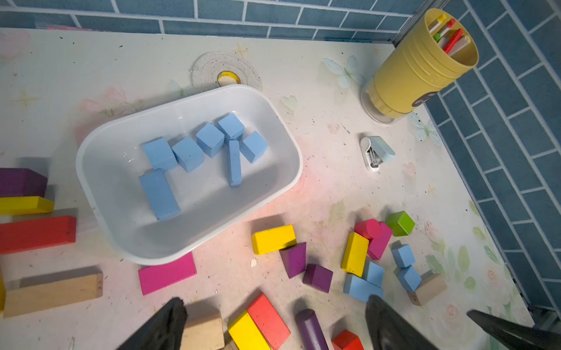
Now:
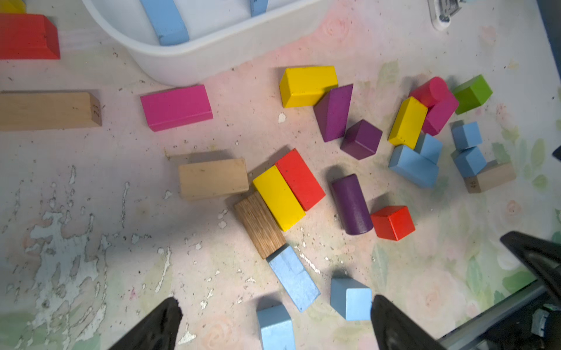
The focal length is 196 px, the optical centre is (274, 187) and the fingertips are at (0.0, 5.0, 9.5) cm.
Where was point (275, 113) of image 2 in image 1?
[248, 260]
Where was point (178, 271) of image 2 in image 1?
out of view
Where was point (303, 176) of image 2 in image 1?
[271, 319]
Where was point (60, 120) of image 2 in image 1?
[68, 301]
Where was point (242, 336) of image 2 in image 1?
out of view
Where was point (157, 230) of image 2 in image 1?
out of view
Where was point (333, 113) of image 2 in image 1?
[294, 260]
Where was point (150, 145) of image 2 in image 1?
[142, 306]
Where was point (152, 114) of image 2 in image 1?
[147, 283]
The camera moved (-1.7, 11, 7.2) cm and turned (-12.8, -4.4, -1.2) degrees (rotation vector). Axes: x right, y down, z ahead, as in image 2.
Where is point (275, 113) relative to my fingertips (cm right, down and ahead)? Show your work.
In image 1: (248, 260)
Lens distortion: small, but non-square pixels can throw off triangulation
Depth ≈ 22.3 cm
Right of the camera ≈ 0.2 cm
Down from the camera ≈ -7.8 cm
Offset = (right, down, depth) - fingertips = (0.2, -7.8, 22.3) - (0.0, 5.0, 9.5) = (0.2, -12.8, 12.8) cm
Between the fingers? no
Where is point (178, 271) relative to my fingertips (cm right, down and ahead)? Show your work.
In image 1: out of view, so can't triangulate
Depth ≈ 18.8 cm
Right of the camera ≈ -9.1 cm
Down from the camera ≈ 7.6 cm
Offset = (right, down, depth) - fingertips = (-9.1, 7.6, 18.8) - (0.0, 5.0, 9.5) = (-9.1, 2.6, 9.3) cm
Between the fingers? no
